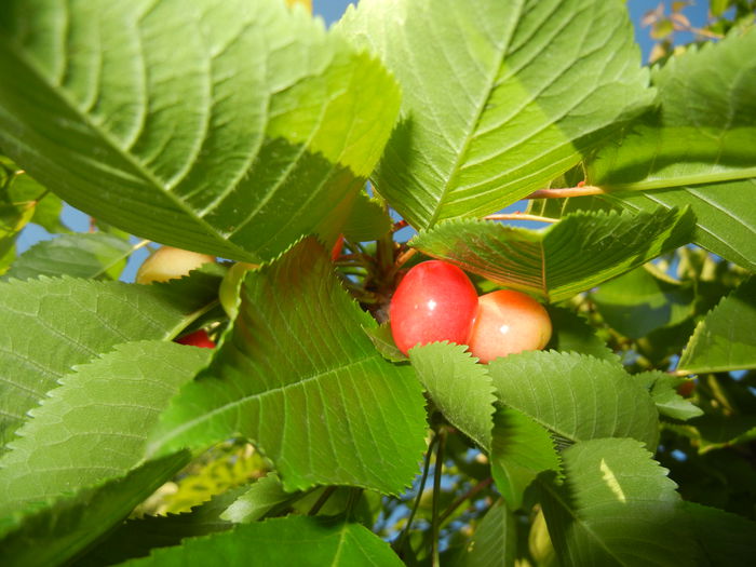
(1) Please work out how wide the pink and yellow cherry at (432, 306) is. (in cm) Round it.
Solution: 2 cm
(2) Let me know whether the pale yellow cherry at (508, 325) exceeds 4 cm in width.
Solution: no
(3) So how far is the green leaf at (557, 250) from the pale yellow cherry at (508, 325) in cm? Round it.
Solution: 3 cm
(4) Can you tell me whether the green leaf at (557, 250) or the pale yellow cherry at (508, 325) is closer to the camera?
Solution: the green leaf
